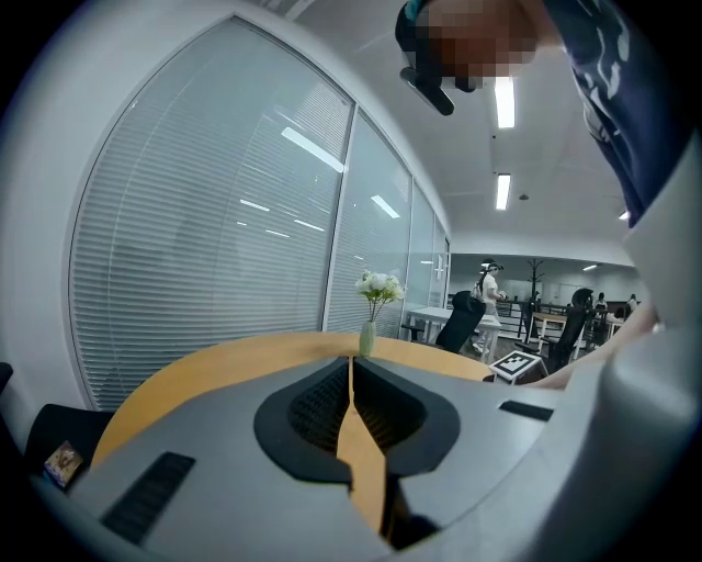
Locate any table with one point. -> x=221, y=367
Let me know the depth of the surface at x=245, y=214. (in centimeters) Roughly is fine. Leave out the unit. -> 55
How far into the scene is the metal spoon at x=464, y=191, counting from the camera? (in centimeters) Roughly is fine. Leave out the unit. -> No metal spoon in this image
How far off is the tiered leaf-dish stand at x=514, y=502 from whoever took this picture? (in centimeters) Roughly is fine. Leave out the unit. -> Not visible
